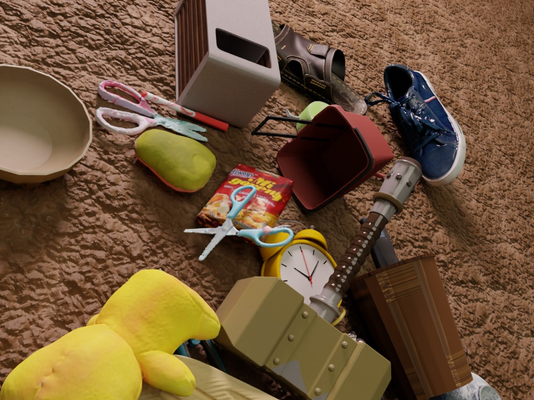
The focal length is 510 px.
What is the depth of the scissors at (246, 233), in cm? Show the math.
Edges: (184, 230), (294, 236)
Physical span across the view ≈ 13.5 cm
Span in pixels = √((294 - 184)² + (236 - 230)²) = 110 px
Depth = focal length · physical span / span in pixels = 510 · 13.5 / 110 = 62.6 cm
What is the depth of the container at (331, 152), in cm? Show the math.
Edges: (281, 174), (368, 117)
Physical span across the view ≈ 15.5 cm
Span in pixels = √((368 - 281)² + (174 - 117)²) = 104 px
Depth = focal length · physical span / span in pixels = 510 · 15.5 / 104 = 76.0 cm
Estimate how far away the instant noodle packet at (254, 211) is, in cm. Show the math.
Edges: (196, 221), (292, 182)
Physical span across the view ≈ 14.1 cm
Span in pixels = √((292 - 196)² + (221 - 182)²) = 104 px
Depth = focal length · physical span / span in pixels = 510 · 14.1 / 104 = 69.1 cm
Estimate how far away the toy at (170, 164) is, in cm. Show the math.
Edges: (137, 138), (209, 179)
Physical span across the view ≈ 11.0 cm
Span in pixels = √((209 - 137)² + (179 - 138)²) = 83 px
Depth = focal length · physical span / span in pixels = 510 · 11.0 / 83 = 67.6 cm
